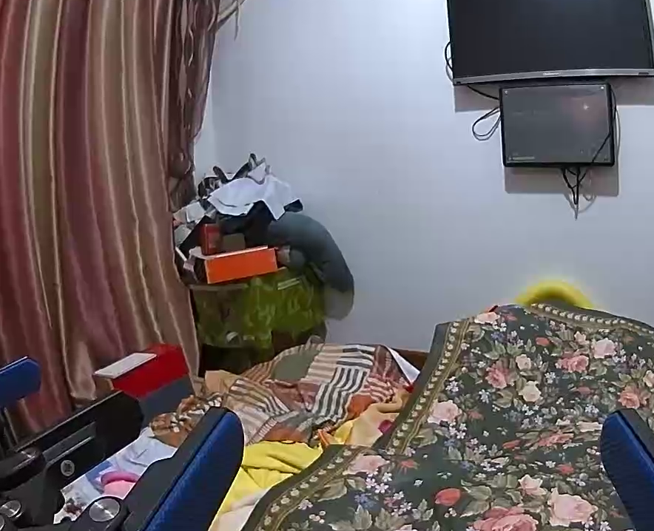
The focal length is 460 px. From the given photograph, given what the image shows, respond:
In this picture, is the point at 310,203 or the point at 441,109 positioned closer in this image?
the point at 441,109

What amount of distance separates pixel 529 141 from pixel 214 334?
1.469 m

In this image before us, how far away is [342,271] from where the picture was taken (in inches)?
76.42

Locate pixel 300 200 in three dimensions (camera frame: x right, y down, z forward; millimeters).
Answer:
(-123, -292, 2071)

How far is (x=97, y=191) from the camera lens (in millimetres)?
1776

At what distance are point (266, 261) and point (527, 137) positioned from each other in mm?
1052

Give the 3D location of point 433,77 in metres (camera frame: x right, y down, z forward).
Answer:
(0.388, -0.737, 1.639)

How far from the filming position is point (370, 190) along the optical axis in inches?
74.33

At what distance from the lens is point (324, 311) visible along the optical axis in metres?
2.144

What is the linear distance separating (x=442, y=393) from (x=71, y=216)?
1.651 m

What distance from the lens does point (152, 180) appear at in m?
1.955

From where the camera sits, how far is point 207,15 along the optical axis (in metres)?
2.117

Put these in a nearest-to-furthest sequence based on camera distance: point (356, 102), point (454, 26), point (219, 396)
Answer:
point (219, 396) < point (454, 26) < point (356, 102)

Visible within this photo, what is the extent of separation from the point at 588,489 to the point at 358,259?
1613 mm

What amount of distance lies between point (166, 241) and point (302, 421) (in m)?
1.245

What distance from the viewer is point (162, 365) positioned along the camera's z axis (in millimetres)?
1298

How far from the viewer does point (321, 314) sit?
2083 millimetres

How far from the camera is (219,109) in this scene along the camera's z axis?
91.24 inches

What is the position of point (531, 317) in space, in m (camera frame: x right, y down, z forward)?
(0.428, 0.109, 0.891)

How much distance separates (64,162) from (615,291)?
2.224 meters

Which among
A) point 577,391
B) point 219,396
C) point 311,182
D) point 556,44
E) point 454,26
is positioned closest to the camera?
point 577,391

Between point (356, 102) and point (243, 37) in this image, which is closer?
point (356, 102)

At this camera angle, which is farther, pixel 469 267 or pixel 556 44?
pixel 469 267
